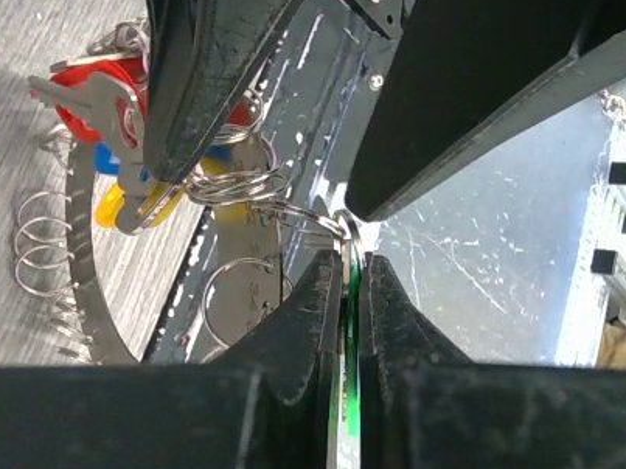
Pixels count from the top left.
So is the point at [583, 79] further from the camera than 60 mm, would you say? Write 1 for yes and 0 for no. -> 1
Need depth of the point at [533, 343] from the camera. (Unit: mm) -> Depth: 588 mm.
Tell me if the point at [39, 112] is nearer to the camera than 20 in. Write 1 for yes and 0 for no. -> 1
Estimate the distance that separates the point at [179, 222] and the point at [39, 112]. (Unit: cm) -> roughly 8.1 cm
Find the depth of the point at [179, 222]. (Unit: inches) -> 11.8 in, roughly.
